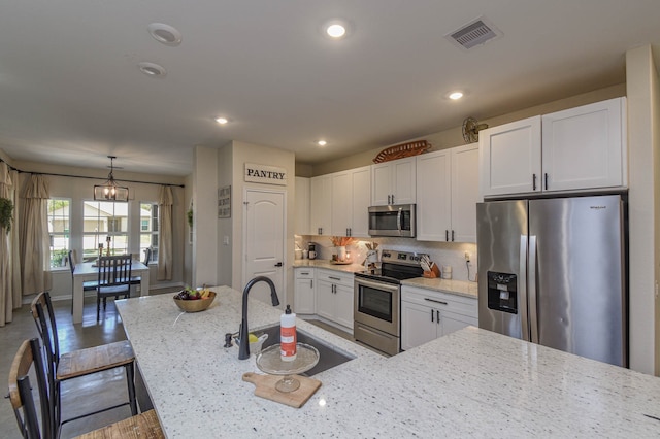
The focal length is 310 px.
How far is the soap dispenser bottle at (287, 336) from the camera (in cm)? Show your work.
Opposite edges: (288, 305), (288, 361)
Physical size ~ 20.8 cm
Size in the image = 361 - 305 = 56 px
Depth = focal length * physical size / size in the image = 310 * 20.8 / 56 = 115.1 cm
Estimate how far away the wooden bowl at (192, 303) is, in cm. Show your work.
Opposite edges: (175, 303), (215, 296)
Physical size ~ 29.2 cm
Size in the image = sqrt((215 - 175)**2 + (303 - 296)**2) = 41 px
Depth = focal length * physical size / size in the image = 310 * 29.2 / 41 = 220.8 cm
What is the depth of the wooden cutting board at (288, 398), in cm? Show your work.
Opposite edges: (242, 378), (321, 384)
Physical size ~ 29.2 cm
Size in the image = sqrt((321 - 242)**2 + (384 - 378)**2) = 79 px
Depth = focal length * physical size / size in the image = 310 * 29.2 / 79 = 114.6 cm
